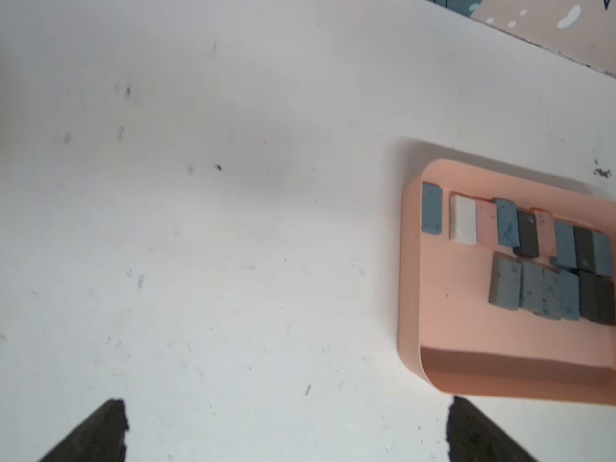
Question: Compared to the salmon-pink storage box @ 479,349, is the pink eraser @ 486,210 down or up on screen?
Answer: Up

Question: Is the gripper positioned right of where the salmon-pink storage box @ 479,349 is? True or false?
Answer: False

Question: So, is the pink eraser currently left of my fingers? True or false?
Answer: False

